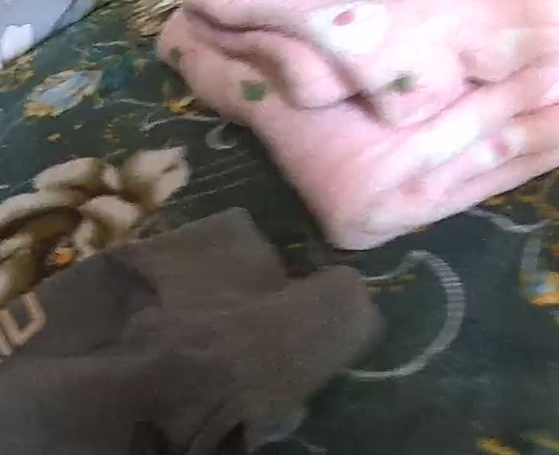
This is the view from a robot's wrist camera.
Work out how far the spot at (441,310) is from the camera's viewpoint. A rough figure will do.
roughly 17 centimetres
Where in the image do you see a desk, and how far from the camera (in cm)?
This photo doesn't show any desk.
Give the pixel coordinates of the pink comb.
I can't answer that: there isn't a pink comb in the photo.
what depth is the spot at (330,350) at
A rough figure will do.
roughly 15 centimetres
